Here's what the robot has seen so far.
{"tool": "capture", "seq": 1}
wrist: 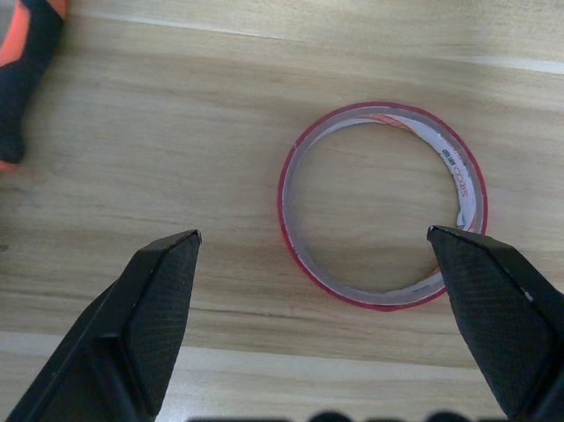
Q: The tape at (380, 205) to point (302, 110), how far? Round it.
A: Estimated: 2 inches.
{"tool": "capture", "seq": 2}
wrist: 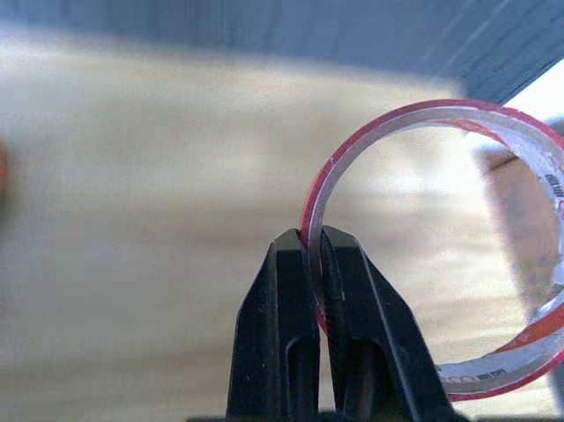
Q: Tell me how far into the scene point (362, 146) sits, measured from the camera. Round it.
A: It's about 4 inches away.
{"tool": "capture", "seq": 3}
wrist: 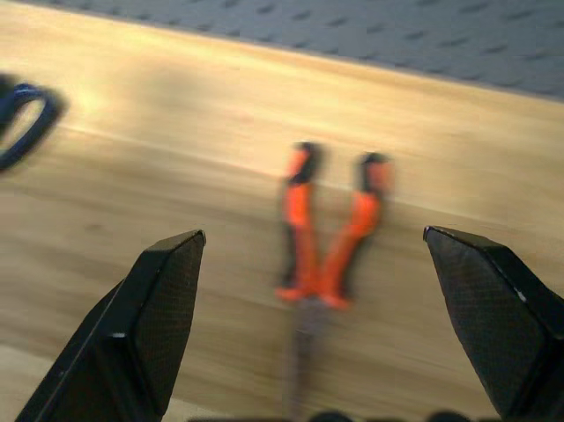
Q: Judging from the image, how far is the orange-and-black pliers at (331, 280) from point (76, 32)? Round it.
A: About 11 inches apart.
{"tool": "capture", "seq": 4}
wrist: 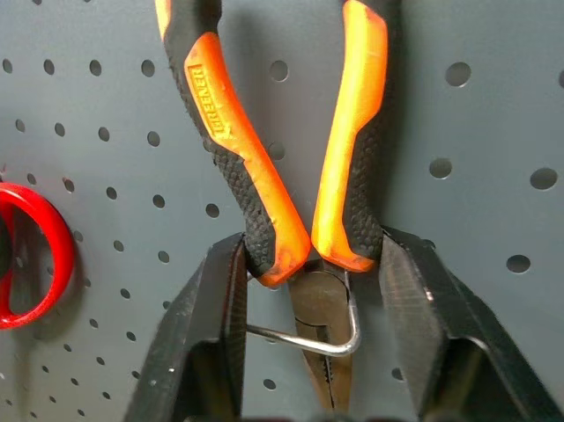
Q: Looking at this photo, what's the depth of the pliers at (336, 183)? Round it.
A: Looks like 3 inches.
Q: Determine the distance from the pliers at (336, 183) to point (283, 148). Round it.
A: 1 inch or so.
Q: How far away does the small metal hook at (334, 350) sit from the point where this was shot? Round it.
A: Around 4 inches.
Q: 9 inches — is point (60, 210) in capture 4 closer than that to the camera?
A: yes
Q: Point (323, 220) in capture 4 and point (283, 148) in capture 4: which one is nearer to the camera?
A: Point (323, 220) in capture 4 is nearer the lens.
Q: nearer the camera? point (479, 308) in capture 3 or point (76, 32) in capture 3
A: Going with point (479, 308) in capture 3.
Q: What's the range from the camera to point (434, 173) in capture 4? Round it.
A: Somewhere near 4 inches.
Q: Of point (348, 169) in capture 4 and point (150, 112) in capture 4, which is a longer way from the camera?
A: Point (150, 112) in capture 4.
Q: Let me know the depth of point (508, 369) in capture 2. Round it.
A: Estimated at 4 inches.
